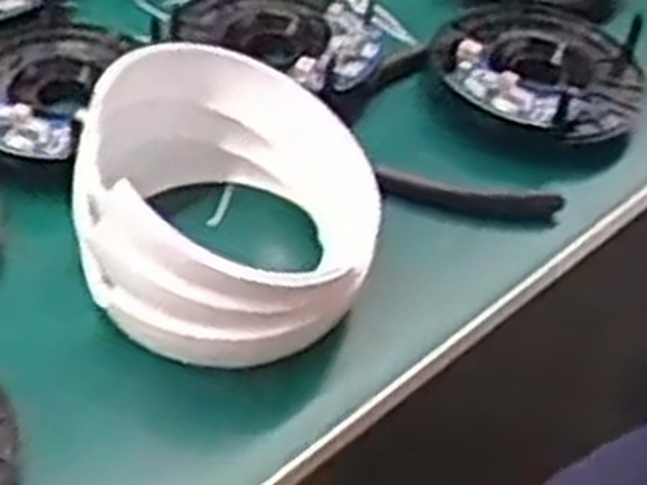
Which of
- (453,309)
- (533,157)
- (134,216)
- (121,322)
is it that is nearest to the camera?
(134,216)

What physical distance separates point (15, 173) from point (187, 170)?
75 mm

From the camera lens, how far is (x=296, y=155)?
1.808 feet

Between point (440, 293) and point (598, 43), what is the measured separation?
0.198 metres

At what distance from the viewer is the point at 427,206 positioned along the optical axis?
57.6 cm

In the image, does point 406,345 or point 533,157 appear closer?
point 406,345

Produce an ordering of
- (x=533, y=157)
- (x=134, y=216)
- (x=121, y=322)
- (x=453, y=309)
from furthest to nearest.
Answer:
(x=533, y=157) > (x=453, y=309) > (x=121, y=322) > (x=134, y=216)

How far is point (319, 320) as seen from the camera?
0.486 m

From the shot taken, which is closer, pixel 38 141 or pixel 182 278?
pixel 182 278

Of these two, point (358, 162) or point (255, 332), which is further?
point (358, 162)

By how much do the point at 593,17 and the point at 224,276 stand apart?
33.0cm

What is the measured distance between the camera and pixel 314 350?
0.507 m

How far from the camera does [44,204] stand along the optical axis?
0.534 m

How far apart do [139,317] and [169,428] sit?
0.043 meters

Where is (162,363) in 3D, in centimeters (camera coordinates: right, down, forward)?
(-6.2, 4.7, 49.6)

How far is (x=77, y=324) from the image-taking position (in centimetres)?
50.6

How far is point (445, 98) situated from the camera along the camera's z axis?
60.9 centimetres

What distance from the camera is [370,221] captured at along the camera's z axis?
52.5 cm

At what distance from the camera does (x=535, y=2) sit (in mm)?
690

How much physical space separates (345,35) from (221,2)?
0.229 feet

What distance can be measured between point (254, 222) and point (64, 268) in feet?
0.278

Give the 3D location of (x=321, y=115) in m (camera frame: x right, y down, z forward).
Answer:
(-0.001, -0.054, 0.545)

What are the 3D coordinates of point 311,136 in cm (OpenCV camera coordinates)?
(-0.5, -4.5, 54.7)
